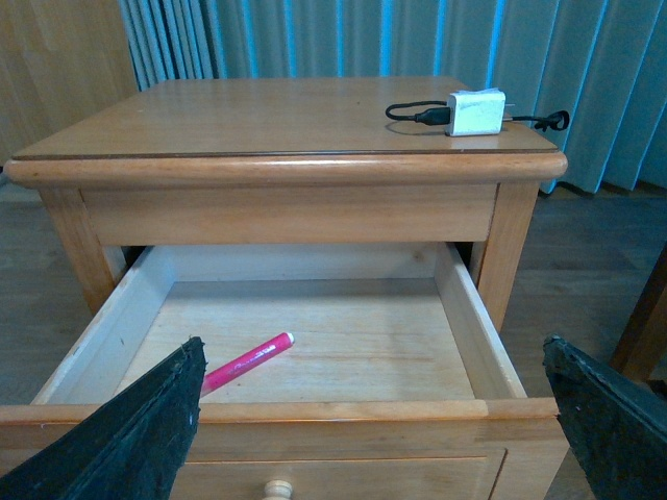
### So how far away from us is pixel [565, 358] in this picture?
0.09m

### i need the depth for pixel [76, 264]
0.41m

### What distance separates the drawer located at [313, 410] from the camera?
0.25m

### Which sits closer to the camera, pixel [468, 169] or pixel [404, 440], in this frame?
pixel [404, 440]

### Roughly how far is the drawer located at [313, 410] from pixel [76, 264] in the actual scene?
0.31m

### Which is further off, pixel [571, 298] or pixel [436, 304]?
pixel [571, 298]

